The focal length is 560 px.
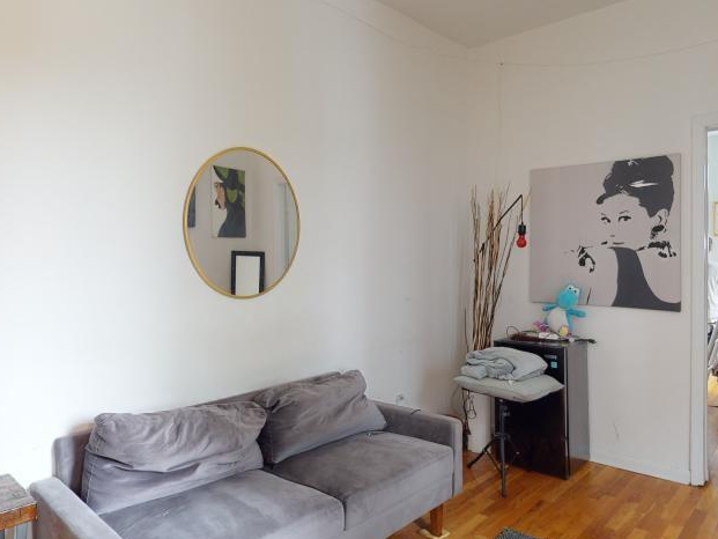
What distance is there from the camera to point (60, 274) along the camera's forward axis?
2.09m

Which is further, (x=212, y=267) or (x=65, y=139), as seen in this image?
(x=212, y=267)

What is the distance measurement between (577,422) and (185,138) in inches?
119

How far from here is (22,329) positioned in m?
1.98

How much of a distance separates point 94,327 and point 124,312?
14cm

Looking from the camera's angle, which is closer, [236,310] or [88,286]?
[88,286]

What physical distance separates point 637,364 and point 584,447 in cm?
66

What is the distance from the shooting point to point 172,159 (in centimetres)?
247

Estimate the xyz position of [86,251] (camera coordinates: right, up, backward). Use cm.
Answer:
(-109, 7, -216)

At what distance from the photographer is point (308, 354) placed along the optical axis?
308 cm

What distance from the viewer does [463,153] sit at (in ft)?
14.1

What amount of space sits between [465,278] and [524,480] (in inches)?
59.5

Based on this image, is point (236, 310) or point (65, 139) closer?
point (65, 139)

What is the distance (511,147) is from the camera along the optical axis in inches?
164

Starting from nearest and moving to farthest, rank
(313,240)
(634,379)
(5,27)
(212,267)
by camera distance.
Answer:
(5,27), (212,267), (313,240), (634,379)

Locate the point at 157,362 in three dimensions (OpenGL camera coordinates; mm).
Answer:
(-894, -414, -2386)

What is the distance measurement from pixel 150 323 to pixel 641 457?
3164mm

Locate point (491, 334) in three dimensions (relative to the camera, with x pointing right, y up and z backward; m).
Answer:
(0.97, -0.50, -4.23)

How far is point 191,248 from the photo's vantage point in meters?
2.52

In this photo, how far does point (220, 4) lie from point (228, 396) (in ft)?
6.13

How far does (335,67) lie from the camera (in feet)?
10.8

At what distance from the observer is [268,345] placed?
9.44 ft

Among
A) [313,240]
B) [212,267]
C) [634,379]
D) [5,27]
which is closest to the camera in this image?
[5,27]
